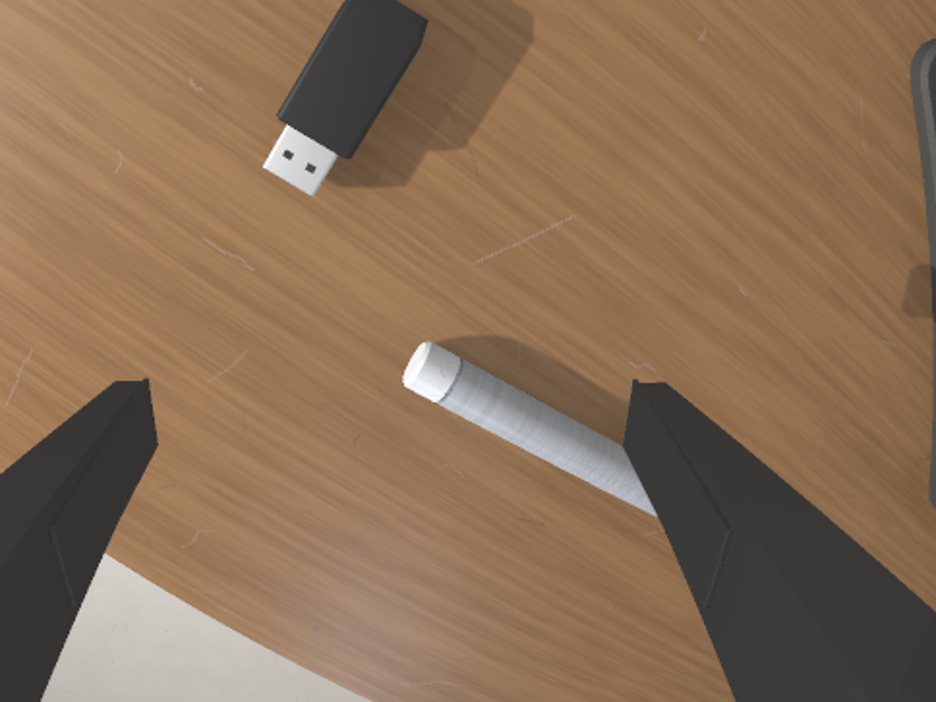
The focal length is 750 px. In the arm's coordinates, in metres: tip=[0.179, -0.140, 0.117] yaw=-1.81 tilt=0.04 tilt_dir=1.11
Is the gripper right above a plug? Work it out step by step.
Plug: at (345, 86)
Spot straight below the gripper: (401, 278)
Gap right in the image ≈ -0.013 m
Gap up in the image ≈ 0.047 m
Image right, in the arm's axes = (cos(yaw), sin(yaw)) = (cos(-1.81), sin(-1.81)) = (-0.237, -0.972)
Image up, in the arm's axes = (-sin(yaw), cos(yaw)) = (0.972, -0.237)
Move = gap right · image right + gap up · image up = -0.013 · (-0.237, -0.972) + 0.047 · (0.972, -0.237) = (0.049, 0.001) m
Goal = tip + move = (0.179, -0.140) + (0.049, 0.001) = (0.228, -0.139) m
Length of the move = √(0.049² + 0.001²) = 0.049 m
Lined up (within 0.02 m)? 0.049 ≥ 0.02, so no
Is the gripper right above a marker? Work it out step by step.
Marker: at (523, 422)
Spot straight below the gripper: (401, 278)
Gap right in the image ≈ 0.031 m
Gap up in the image ≈ -0.033 m
Image right, in the arm's axes = (cos(yaw), sin(yaw)) = (cos(-1.81), sin(-1.81)) = (-0.237, -0.972)
Image up, in the arm's axes = (-sin(yaw), cos(yaw)) = (0.972, -0.237)
Move = gap right · image right + gap up · image up = 0.031 · (-0.237, -0.972) + (-0.033) · (0.972, -0.237) = (-0.039, -0.022) m
Goal = tip + move = (0.179, -0.140) + (-0.039, -0.022) = (0.140, -0.162) m
Length of the move = √((-0.039)² + (-0.022)²) = 0.045 m
Lined up (within 0.02 m)? 0.045 ≥ 0.02, so no
